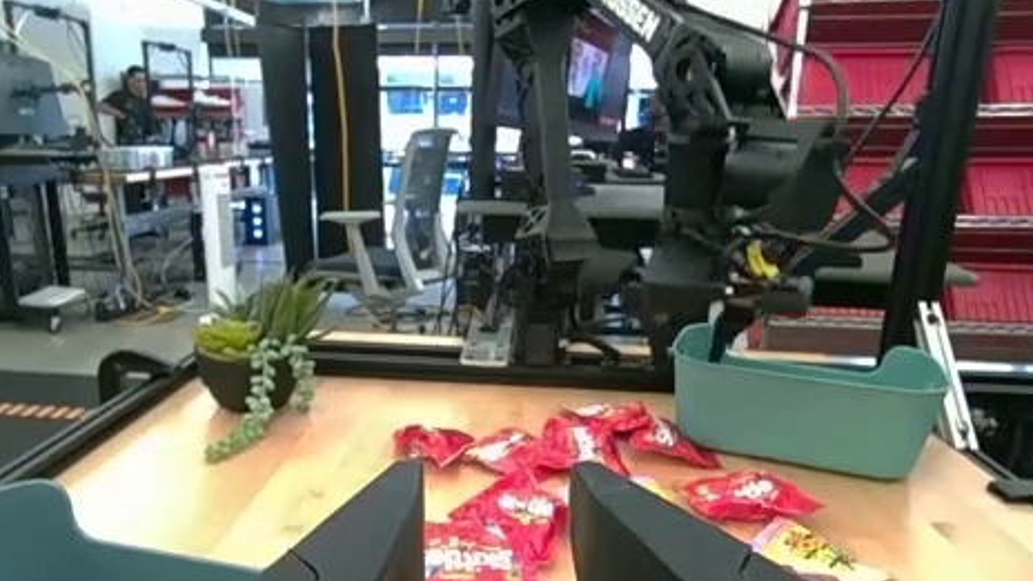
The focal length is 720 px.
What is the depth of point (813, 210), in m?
0.502
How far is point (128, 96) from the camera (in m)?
4.413
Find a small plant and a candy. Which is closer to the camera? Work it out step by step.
Small plant: pixel (259, 330), depth: about 65.9 cm
Candy: pixel (424, 444), depth: about 58.0 cm
Comparison: 58.0 < 65.9
Closer: candy
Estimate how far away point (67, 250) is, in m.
4.523
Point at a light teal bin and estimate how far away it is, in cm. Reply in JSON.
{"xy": [833, 419], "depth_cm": 54.7}
